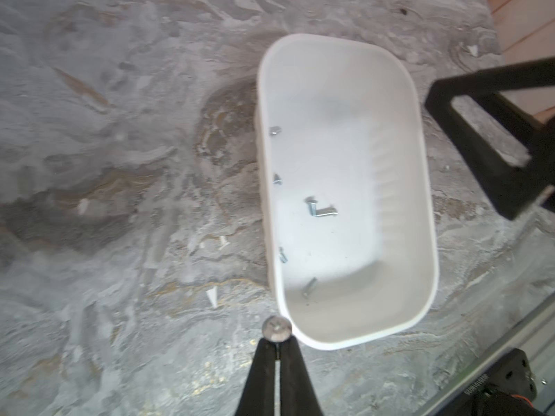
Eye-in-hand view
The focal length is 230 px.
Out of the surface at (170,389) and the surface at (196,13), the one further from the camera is the surface at (196,13).
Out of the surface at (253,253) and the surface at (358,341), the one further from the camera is the surface at (253,253).
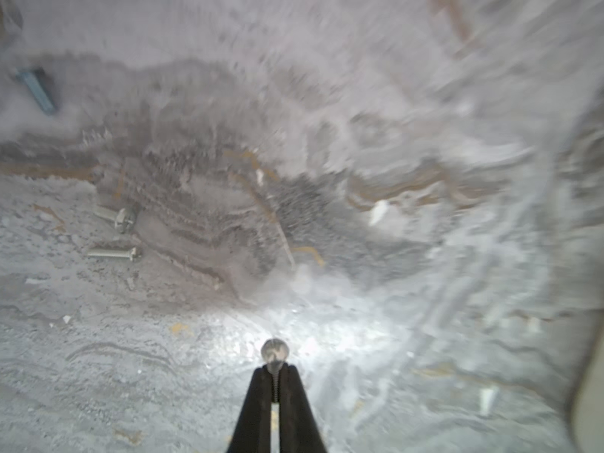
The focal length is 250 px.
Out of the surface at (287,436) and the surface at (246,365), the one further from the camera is the surface at (246,365).
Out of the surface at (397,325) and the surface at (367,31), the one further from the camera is the surface at (397,325).
